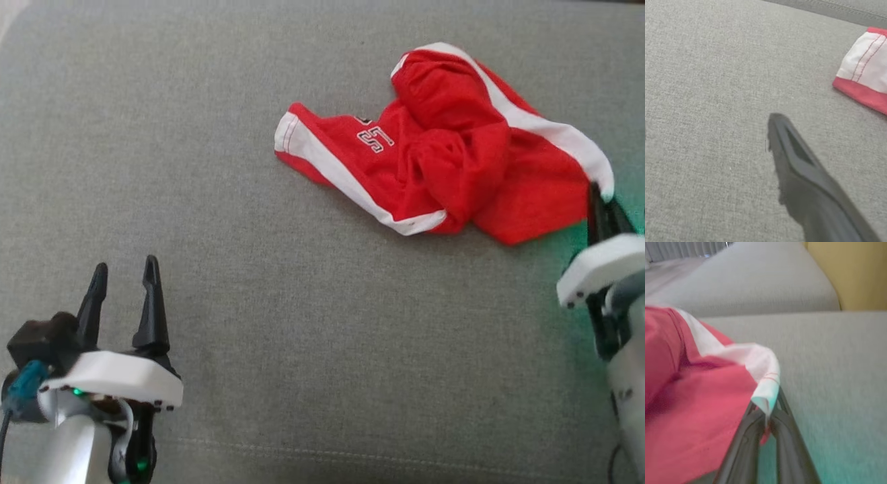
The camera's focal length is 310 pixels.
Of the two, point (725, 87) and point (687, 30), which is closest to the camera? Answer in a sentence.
It's point (725, 87).
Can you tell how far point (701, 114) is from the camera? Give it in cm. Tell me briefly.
About 20.7 cm from the camera.
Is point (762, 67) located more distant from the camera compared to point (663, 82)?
yep
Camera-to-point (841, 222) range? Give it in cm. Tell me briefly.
Roughly 7.2 cm.
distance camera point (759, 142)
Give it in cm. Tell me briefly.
Depth: 20.7 cm.
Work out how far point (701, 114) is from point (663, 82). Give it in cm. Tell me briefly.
~4.0 cm
